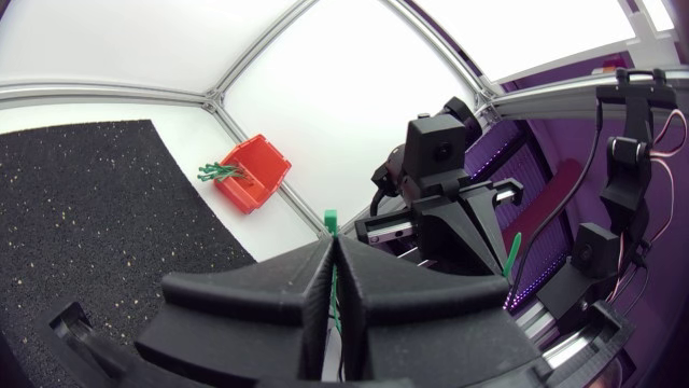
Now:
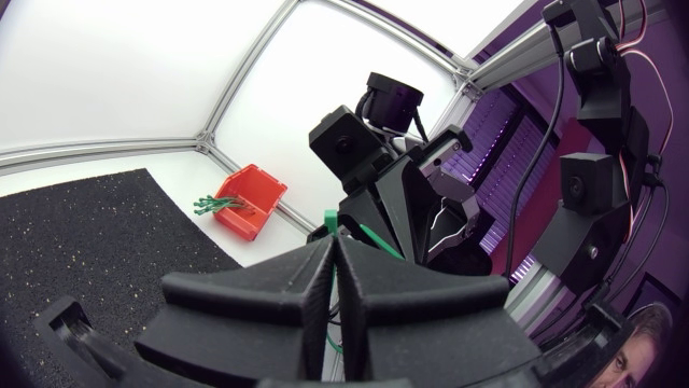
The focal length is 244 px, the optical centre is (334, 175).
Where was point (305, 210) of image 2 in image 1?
[302, 190]
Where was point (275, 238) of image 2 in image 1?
[270, 215]
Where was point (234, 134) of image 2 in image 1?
[245, 99]
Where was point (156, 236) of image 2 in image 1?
[154, 198]
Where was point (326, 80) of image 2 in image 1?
[352, 67]
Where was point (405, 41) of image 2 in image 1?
[439, 49]
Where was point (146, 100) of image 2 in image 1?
[165, 48]
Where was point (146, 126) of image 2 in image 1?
[158, 75]
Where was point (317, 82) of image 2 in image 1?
[342, 66]
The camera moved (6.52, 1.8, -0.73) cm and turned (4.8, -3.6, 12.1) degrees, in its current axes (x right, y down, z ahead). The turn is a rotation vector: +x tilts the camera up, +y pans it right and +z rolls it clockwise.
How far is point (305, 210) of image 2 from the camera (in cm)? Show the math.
Same point in image 1: (302, 190)
Lens distortion: small
With the camera's turn undone = (302, 190) rotated by (-4.8, 3.6, -12.1) degrees = (323, 215)
Disparity in x = 323 − 305 = 18 px
Pixels from centre = 323 − 334 = -11 px
Depth = (focal length × move right − pixels from centre × move ahead) ÷ disparity = (244 × 6.52 − (-11) × (-0.73)) ÷ 18 = (1590.88 − 8.03) ÷ 18 = 1582.85 ÷ 18 = 87.9 cm
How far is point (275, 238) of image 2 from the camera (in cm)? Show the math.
Same point in image 1: (270, 215)
Lens distortion: small
With the camera's turn undone = (270, 215) rotated by (-4.8, 3.6, -12.1) degrees = (297, 247)
Disparity in x = 297 − 275 = 22 px
Pixels from centre = 297 − 334 = -37 px
Depth = (focal length × move right − pixels from centre × move ahead) ÷ disparity = (244 × 6.52 − (-37) × (-0.73)) ÷ 22 = (1590.88 − 27.01) ÷ 22 = 1563.87 ÷ 22 = 71.1 cm
